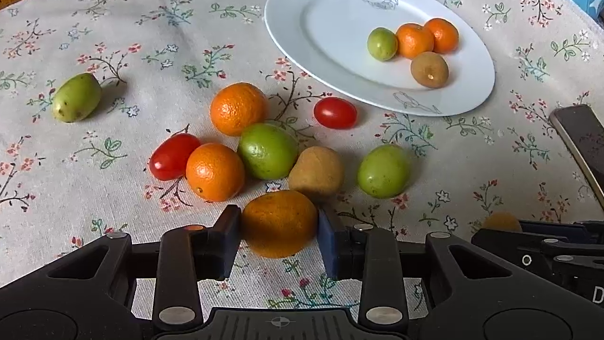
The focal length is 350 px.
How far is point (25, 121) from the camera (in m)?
0.197
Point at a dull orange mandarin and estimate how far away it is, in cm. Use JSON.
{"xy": [279, 222], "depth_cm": 13.7}
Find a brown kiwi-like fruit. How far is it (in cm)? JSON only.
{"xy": [316, 171], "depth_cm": 17.0}
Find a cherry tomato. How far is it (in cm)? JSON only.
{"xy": [173, 156], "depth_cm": 17.7}
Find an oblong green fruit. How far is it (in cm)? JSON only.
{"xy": [76, 98], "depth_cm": 19.0}
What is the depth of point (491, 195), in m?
0.193
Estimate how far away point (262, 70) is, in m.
0.249
